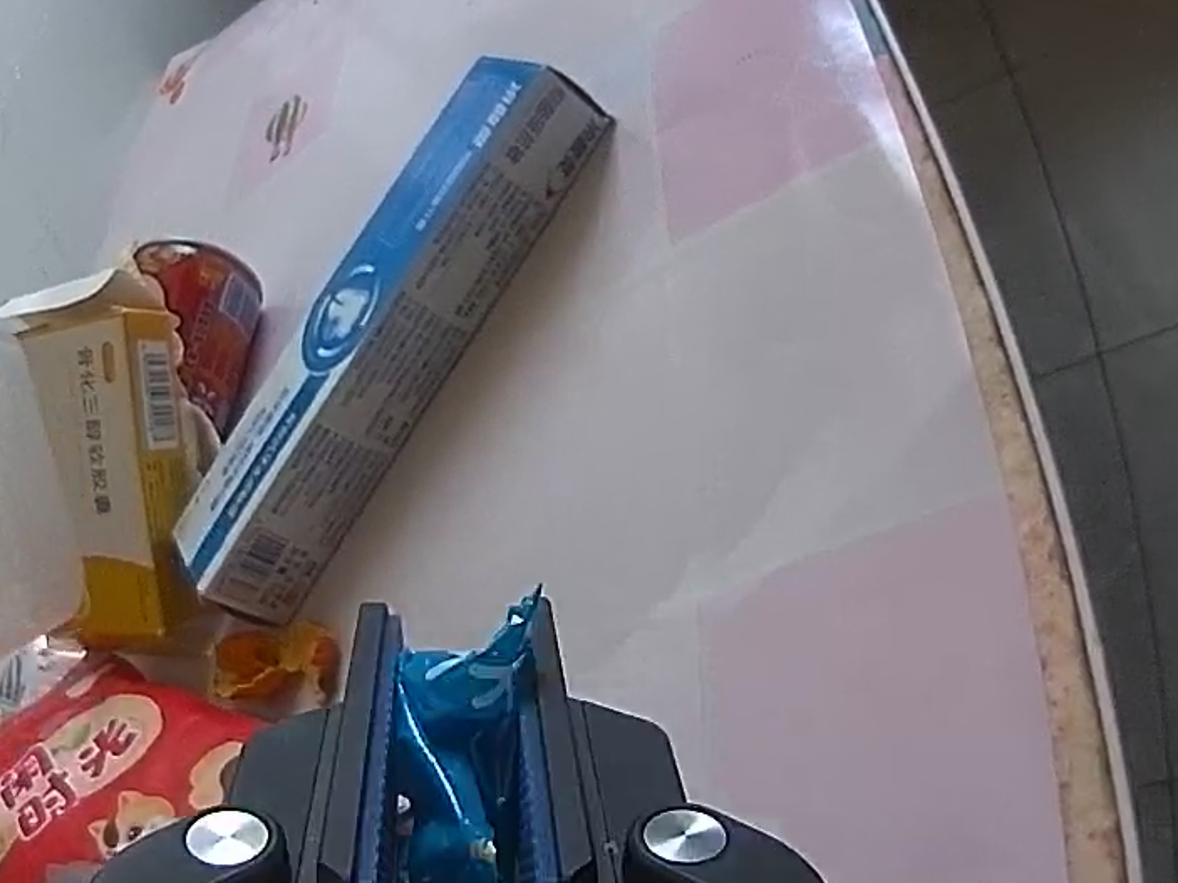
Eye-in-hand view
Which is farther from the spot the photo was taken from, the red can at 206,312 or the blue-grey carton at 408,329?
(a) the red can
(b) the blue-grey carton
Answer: (a) the red can
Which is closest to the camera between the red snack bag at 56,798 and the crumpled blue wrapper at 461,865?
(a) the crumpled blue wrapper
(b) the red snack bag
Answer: (a) the crumpled blue wrapper
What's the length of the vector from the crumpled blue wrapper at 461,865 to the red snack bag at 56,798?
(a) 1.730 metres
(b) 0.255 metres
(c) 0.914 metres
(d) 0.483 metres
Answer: (b) 0.255 metres
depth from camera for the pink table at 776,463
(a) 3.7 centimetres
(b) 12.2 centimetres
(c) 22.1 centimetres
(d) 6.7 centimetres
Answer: (c) 22.1 centimetres
